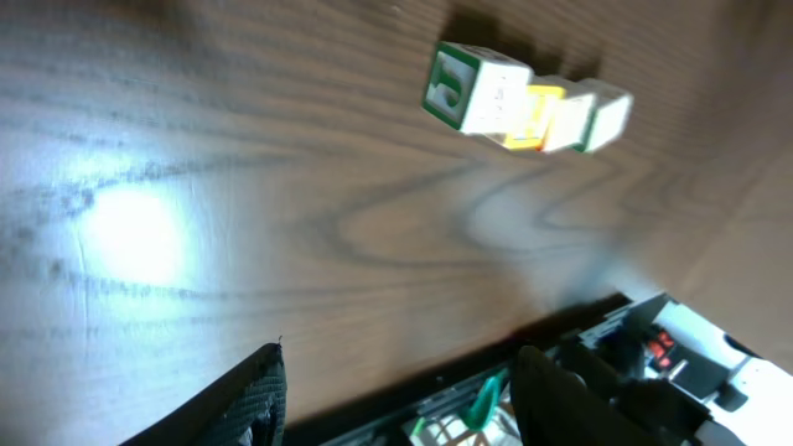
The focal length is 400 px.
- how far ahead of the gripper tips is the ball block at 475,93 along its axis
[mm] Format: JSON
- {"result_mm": 93}
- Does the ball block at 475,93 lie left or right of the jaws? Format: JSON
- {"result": "right"}
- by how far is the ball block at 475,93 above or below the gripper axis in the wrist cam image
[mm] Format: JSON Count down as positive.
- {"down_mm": -49}
